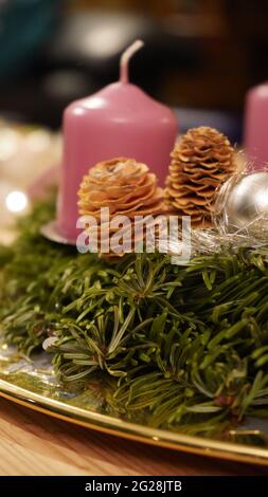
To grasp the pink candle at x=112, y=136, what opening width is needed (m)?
0.055
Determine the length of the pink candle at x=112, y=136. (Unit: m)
0.091
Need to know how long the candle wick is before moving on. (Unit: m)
0.019
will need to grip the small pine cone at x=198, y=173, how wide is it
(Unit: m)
0.024
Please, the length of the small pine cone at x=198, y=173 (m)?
0.041
